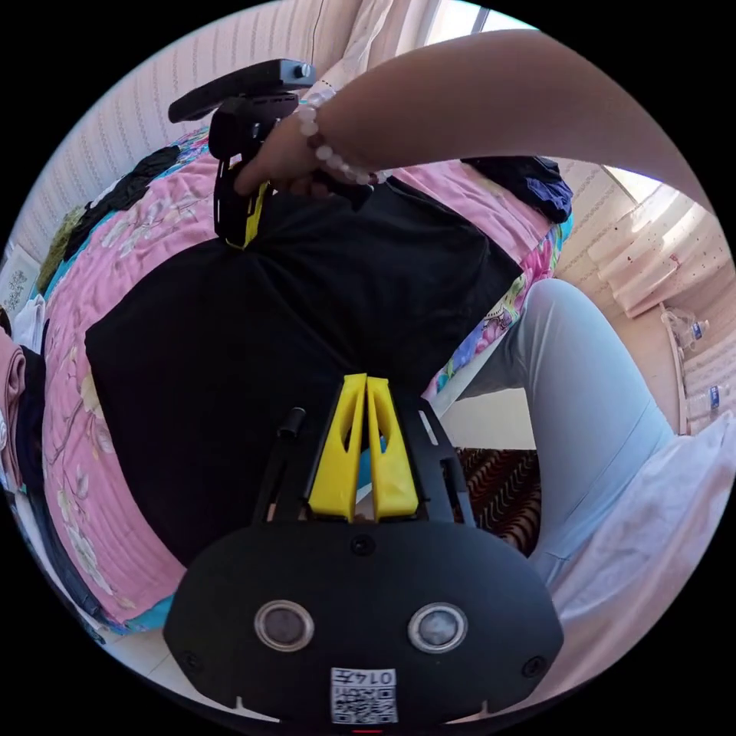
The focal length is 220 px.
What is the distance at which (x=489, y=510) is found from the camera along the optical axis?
0.257 metres

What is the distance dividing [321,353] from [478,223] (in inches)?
11.17

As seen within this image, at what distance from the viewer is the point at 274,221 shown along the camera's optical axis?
0.183m

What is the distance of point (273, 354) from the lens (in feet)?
0.491

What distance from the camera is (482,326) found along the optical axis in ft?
0.725

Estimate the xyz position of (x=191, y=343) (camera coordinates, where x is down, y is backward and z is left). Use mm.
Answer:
(-25, -140, 149)

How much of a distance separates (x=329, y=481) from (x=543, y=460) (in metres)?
0.276

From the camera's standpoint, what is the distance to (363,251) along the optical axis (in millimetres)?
180

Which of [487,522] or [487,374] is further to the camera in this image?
[487,374]

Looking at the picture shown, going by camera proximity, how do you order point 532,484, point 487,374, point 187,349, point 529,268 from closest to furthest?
point 187,349
point 532,484
point 529,268
point 487,374

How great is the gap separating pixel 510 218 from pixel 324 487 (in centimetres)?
44.1

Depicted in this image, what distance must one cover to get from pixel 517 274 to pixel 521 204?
0.972 ft

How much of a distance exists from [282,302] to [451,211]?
0.230 meters

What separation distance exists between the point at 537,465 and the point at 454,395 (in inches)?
7.16

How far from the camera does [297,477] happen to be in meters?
0.066

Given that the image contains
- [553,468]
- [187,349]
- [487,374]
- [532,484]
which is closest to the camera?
[187,349]

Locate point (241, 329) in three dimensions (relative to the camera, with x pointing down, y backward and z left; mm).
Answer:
(-35, -149, 103)

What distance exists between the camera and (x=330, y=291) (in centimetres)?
16.7

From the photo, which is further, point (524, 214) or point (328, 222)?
point (524, 214)

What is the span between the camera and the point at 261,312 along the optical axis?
0.510 feet

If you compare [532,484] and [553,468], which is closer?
[553,468]

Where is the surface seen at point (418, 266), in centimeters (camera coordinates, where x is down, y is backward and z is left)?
(-10.3, -19.0, -4.5)

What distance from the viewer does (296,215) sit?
0.615 feet
